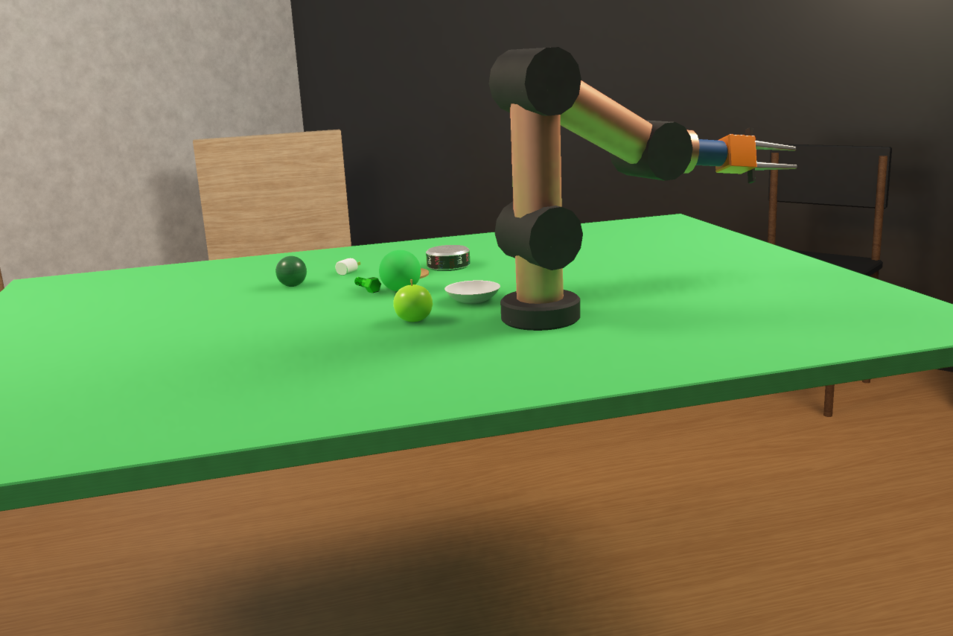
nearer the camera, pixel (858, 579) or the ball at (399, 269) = ball at (399, 269)
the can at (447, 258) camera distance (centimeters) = 171
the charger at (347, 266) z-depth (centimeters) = 172
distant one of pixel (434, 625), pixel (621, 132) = pixel (434, 625)
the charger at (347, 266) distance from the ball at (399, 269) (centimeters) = 21
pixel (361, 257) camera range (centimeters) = 188
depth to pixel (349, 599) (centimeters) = 213
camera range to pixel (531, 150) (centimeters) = 128
